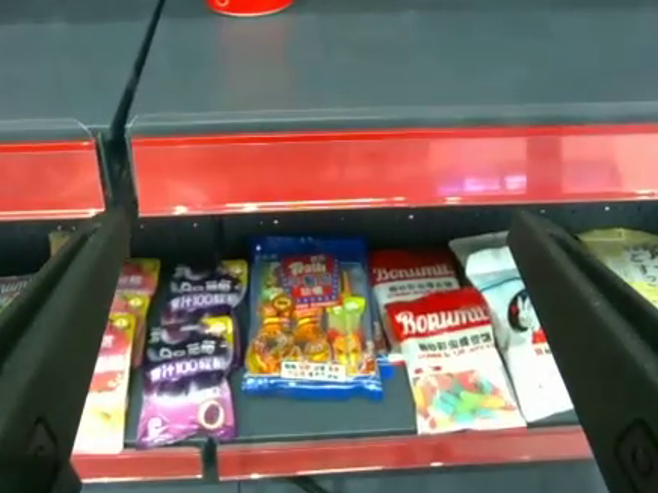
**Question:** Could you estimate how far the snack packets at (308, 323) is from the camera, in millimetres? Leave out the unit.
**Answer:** 611

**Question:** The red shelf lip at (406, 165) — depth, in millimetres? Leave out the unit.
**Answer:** 255

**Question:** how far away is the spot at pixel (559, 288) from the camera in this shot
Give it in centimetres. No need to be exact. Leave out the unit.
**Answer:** 11

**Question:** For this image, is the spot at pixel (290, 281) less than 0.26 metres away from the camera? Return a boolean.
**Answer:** false

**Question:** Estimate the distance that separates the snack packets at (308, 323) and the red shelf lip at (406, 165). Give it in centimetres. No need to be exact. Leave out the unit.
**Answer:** 39

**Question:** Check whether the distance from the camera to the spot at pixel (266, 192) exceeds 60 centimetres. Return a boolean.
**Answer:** false

